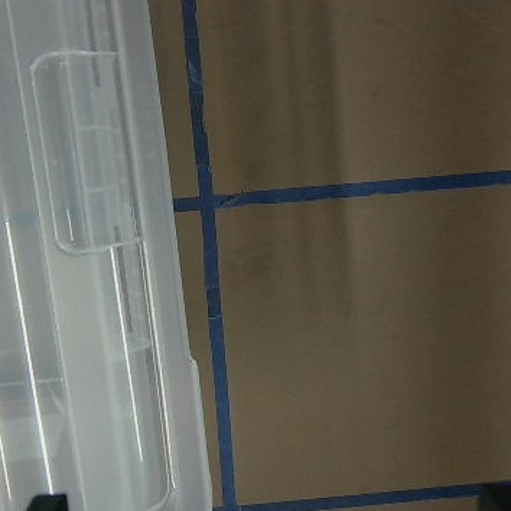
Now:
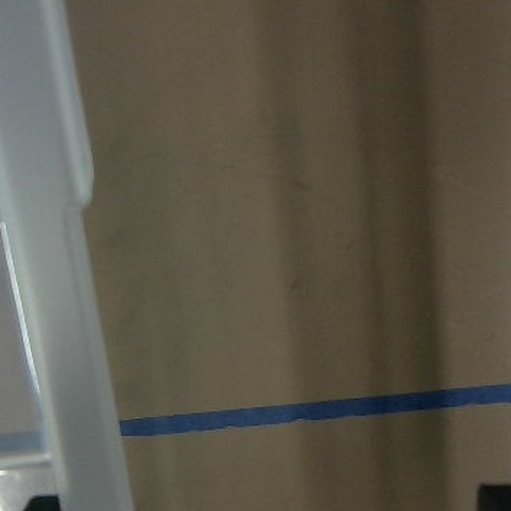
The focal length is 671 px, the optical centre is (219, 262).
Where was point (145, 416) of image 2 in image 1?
[268, 189]
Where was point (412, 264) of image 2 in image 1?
[455, 79]
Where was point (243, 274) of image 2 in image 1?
[339, 84]
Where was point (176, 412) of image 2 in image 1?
[290, 186]
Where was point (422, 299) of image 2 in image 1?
[461, 104]
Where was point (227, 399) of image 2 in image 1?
[326, 176]
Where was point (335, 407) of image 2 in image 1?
[401, 184]
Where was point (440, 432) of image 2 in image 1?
[475, 205]
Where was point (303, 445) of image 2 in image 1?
[378, 213]
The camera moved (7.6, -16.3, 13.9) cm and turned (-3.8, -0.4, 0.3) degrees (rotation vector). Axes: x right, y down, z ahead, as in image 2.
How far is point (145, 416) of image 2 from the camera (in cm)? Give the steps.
In image 1: (268, 189)
Lens distortion: small
With the camera's turn undone = (268, 189) rotated by (3.8, 0.4, -0.3) degrees = (273, 143)
Parallax in y = 143 - 416 = -273 px
Pixels from centre = 143 - 262 = -119 px
Depth = (focal length × move down - pixels from centre × move ahead) / parallax = (671 × (-16.3) - (-119) × 13.9) / (-273) = (-10937.3 - (-1654.1)) / (-273) = -9283.2 / (-273) = 34.0 cm
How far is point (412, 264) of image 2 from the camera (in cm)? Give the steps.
In image 1: (455, 79)
Lens distortion: small
With the camera's turn undone = (455, 79) rotated by (3.8, 0.4, -0.3) degrees = (464, 28)
Parallax in y = 28 - 264 = -236 px
Pixels from centre = 28 - 262 = -234 px
Depth = (focal length × move down - pixels from centre × move ahead) / parallax = (671 × (-16.3) - (-234) × 13.9) / (-236) = (-10937.3 - (-3252.6)) / (-236) = -7684.7 / (-236) = 32.6 cm
